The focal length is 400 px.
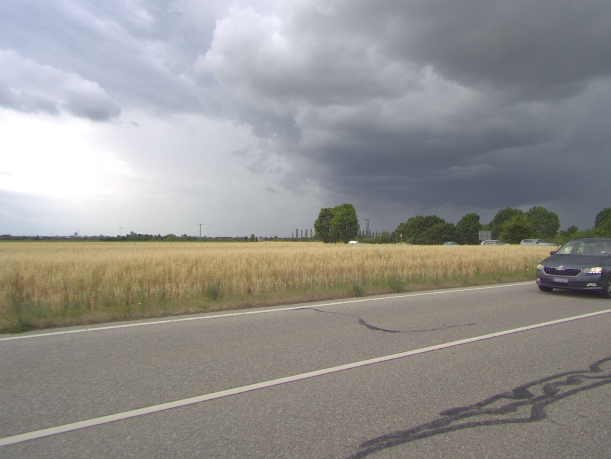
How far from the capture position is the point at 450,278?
40.5 ft

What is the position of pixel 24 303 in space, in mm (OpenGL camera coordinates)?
(-4975, -1247, -7062)

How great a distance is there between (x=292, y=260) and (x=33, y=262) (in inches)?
247

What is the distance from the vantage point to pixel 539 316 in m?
7.23

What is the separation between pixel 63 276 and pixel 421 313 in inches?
283

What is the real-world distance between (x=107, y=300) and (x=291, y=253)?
17.9ft

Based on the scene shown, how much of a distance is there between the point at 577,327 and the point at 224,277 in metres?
7.31

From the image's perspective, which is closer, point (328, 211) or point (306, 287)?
point (306, 287)

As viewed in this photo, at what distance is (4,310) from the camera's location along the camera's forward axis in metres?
7.28

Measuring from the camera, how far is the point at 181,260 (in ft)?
33.2

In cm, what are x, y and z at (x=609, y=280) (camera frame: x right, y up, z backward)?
(769, -125, -1022)

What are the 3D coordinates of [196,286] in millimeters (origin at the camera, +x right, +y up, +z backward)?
(-2493, -1252, -9208)

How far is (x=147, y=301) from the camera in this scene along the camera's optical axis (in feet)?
25.7

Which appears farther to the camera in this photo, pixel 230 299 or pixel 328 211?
pixel 328 211

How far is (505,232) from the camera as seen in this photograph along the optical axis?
245 ft

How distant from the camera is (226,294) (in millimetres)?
8835

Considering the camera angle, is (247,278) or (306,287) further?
(247,278)

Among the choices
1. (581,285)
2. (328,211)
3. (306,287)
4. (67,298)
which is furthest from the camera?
(328,211)

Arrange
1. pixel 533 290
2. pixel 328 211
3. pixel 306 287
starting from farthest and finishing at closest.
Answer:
pixel 328 211, pixel 533 290, pixel 306 287

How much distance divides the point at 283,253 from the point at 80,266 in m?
5.33

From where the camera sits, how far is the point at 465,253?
51.6 ft

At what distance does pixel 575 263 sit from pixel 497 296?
110 inches

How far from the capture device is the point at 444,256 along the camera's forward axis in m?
14.9
